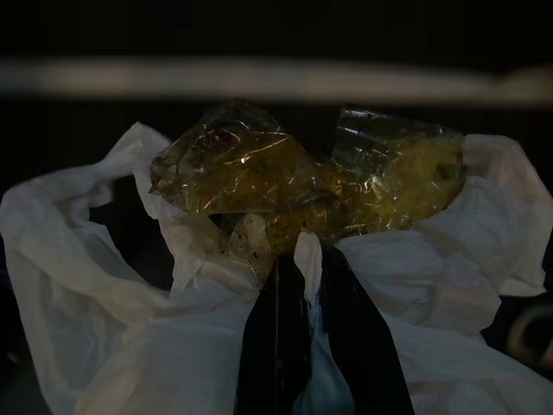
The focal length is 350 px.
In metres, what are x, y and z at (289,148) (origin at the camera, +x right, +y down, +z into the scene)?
(0.004, -0.017, 0.109)

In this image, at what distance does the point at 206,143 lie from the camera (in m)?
0.108

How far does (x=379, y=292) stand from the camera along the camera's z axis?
0.105 m

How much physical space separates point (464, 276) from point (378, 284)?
0.101ft

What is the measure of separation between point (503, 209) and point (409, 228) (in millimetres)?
34

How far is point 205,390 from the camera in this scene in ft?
0.269

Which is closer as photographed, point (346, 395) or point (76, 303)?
point (346, 395)

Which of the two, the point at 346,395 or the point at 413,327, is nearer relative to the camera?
the point at 346,395

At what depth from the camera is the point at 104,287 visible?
120mm

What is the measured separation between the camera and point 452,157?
0.128 metres

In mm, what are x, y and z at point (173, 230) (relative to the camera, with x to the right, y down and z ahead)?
(-35, 9, 117)

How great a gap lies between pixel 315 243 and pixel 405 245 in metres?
0.038

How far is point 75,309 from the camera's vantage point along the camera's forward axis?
0.419ft

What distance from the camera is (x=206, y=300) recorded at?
0.350ft

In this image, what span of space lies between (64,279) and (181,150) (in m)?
0.065

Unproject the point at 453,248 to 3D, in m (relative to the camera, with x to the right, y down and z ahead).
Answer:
(0.058, 0.015, 0.114)

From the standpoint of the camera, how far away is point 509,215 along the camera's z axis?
0.122 meters

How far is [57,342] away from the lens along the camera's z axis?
0.126 meters

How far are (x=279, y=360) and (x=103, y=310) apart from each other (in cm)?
8.6

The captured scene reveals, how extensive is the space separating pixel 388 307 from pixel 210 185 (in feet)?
0.215
